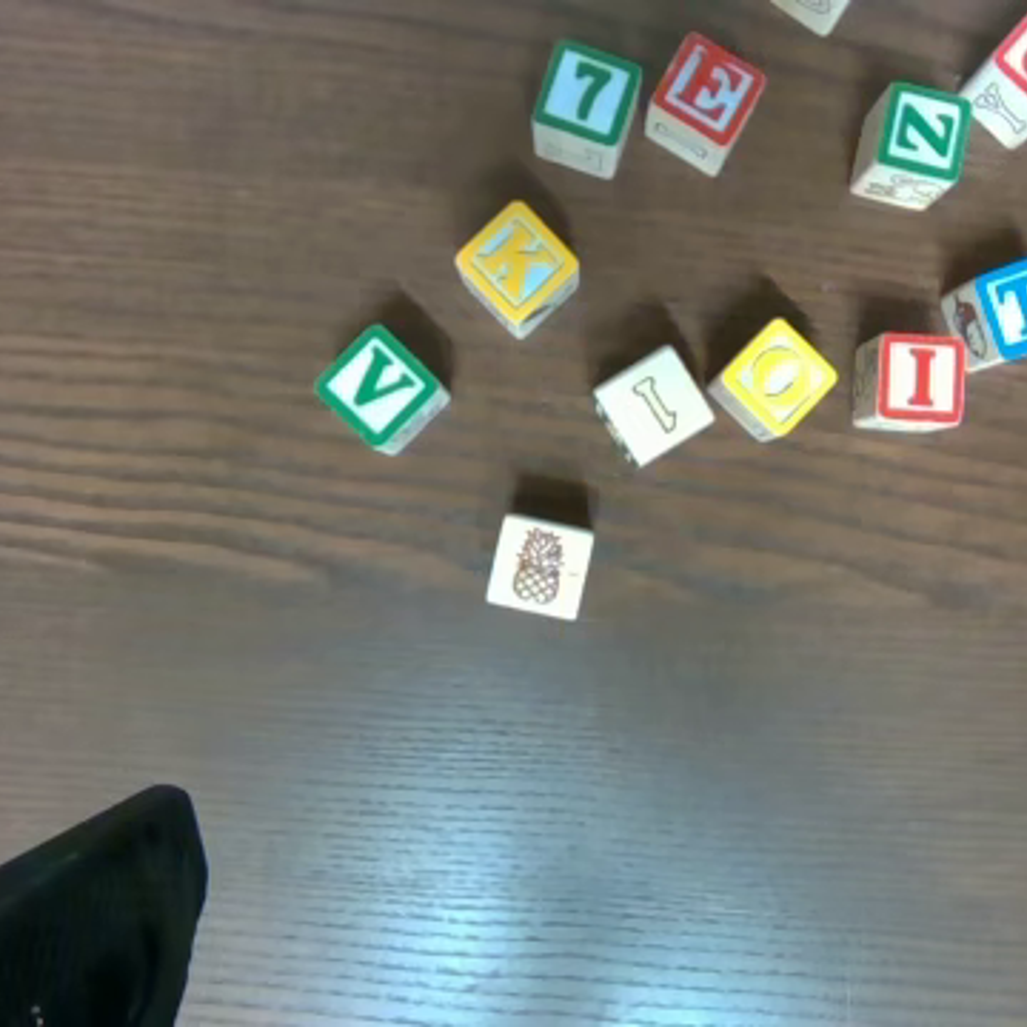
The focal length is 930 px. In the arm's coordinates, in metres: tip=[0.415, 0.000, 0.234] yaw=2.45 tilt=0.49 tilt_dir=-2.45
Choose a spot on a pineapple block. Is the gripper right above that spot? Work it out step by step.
Pineapple block: at (540, 566)
Where the gripper would land: (571, 626)
Gap right in the picture ≈ -0.011 m
Gap up in the picture ≈ 0.022 m
Picture right, in the arm's axes = (cos(yaw), sin(yaw)) = (cos(2.45), sin(2.45)) = (-0.770, 0.638)
Picture up, in the arm's axes = (-sin(yaw), cos(yaw)) = (-0.638, -0.770)
Move = gap right * picture right + gap up * picture up = -0.011 * (-0.770, 0.638) + 0.022 * (-0.638, -0.770) = (-0.006, -0.024) m
New position = tip + move = (0.415, 0.000) + (-0.006, -0.024) = (0.409, -0.024) m
Distance to move = sqrt((-0.006)^2 + (-0.024)^2) = 0.025 m
Lined up (within 0.02 m)? 0.025 >= 0.02, so no
